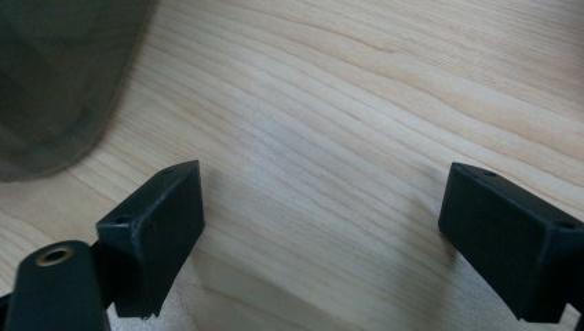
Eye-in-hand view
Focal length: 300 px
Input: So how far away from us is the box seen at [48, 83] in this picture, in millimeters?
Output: 122 millimeters
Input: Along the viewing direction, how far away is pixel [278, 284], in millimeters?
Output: 92 millimeters
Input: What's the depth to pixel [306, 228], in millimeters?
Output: 100 millimeters
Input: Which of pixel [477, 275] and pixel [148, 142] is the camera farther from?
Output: pixel [148, 142]
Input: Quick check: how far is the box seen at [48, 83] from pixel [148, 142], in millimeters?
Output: 50 millimeters
